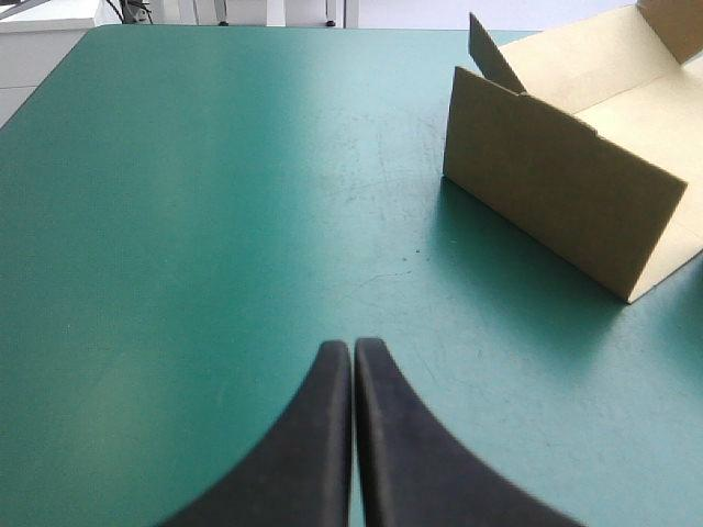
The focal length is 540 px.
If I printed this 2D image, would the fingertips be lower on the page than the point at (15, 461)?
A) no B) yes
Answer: A
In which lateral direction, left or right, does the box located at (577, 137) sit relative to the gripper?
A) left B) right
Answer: B
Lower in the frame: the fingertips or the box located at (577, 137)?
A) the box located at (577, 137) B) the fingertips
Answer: B
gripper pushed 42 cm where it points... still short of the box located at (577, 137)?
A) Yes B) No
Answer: B
